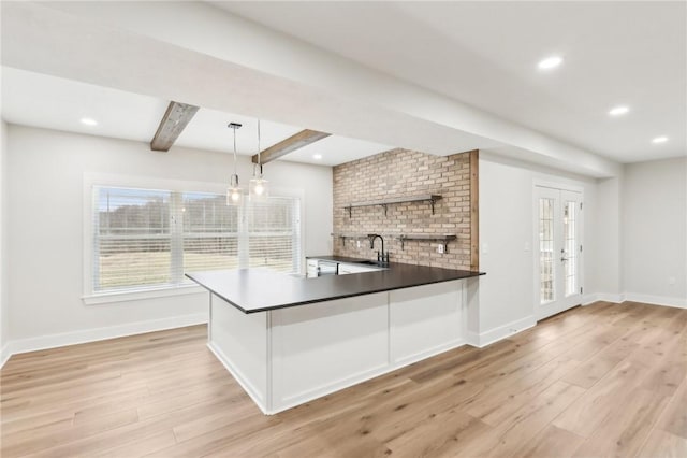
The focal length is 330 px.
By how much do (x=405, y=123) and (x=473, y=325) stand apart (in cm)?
253

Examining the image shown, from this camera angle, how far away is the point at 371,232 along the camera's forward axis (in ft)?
18.0

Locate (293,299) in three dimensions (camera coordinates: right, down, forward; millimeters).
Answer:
(-377, 532, 2465)

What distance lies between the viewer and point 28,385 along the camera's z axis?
2.94 m

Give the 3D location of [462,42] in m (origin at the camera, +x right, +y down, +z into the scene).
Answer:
(0.75, -1.17, 2.05)

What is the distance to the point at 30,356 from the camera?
3609 millimetres

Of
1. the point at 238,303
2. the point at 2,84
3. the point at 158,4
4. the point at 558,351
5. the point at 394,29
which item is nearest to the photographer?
the point at 158,4

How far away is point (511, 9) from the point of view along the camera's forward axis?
5.72ft

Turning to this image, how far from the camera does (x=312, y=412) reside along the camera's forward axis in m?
2.48

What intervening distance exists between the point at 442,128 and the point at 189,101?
82.0 inches

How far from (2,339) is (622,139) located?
306 inches

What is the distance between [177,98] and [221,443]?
234cm

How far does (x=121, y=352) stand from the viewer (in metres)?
3.71

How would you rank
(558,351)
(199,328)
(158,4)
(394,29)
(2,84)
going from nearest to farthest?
(158,4)
(394,29)
(2,84)
(558,351)
(199,328)

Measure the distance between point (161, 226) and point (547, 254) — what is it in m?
5.76

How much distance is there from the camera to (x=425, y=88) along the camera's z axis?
107 inches

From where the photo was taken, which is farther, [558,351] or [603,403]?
[558,351]

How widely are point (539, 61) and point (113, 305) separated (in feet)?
17.3

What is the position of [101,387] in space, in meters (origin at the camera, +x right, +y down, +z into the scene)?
(-2.13, 1.40, 2.88)

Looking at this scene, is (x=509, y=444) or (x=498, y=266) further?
(x=498, y=266)

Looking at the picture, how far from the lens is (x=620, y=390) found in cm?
279

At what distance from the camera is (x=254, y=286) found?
299 centimetres

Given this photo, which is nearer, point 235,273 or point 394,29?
point 394,29
